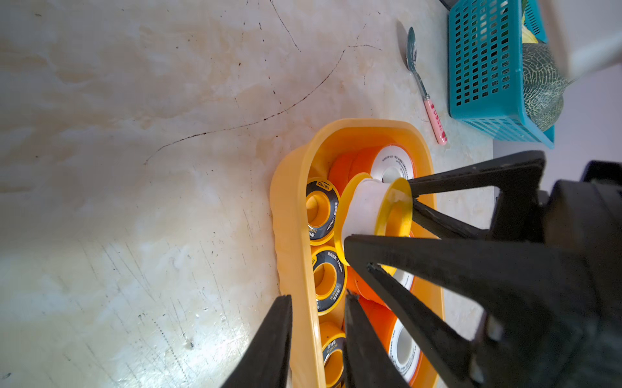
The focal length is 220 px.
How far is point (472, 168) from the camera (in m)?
0.127
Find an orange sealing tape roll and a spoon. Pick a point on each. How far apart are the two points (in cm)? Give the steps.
Orange sealing tape roll: pixel (402, 349), depth: about 20.7 cm
Spoon: pixel (411, 47), depth: about 30.1 cm
Offset in the image plane: about 33.0 cm
Depth offset = 30.1 - 20.7 = 9.4 cm
Straight-line distance = sqrt(offset in the image plane^2 + depth offset^2) = sqrt(33.0^2 + 9.4^2) = 34.3 cm
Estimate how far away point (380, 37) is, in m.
0.276
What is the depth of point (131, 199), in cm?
12.6
